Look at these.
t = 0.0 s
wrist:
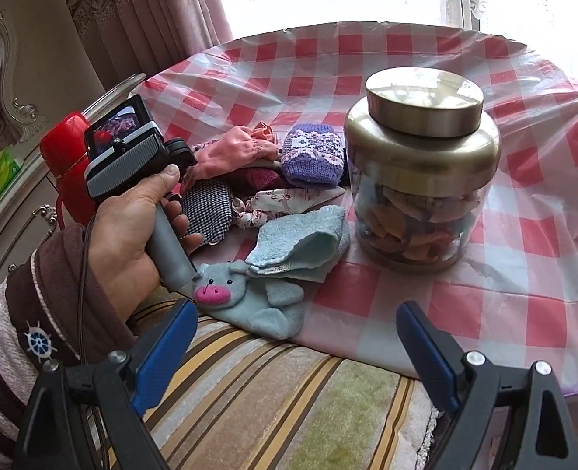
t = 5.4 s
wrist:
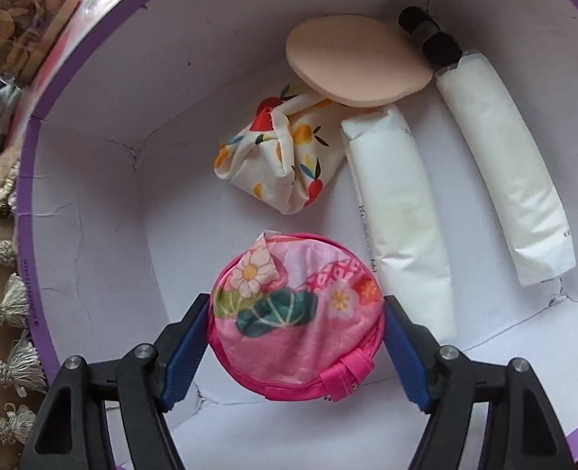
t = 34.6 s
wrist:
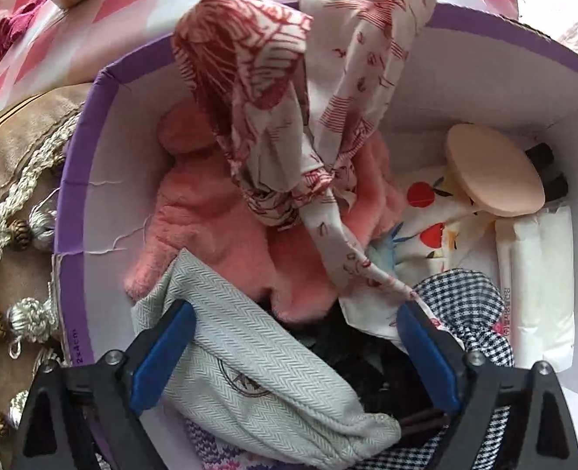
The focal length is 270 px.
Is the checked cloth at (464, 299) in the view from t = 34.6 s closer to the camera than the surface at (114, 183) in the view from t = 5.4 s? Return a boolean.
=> True
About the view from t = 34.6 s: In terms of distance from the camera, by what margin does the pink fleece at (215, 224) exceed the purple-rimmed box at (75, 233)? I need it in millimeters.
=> 47mm.
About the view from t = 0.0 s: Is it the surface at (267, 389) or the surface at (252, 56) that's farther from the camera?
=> The surface at (252, 56).
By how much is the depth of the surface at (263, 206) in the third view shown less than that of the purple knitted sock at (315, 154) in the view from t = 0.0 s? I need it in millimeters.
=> 215mm.
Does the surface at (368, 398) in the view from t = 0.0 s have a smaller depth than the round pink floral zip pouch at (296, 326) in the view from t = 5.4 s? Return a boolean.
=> False
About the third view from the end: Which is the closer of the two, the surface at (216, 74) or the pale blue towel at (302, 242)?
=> The pale blue towel at (302, 242).
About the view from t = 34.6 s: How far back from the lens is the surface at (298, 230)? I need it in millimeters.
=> 117mm.
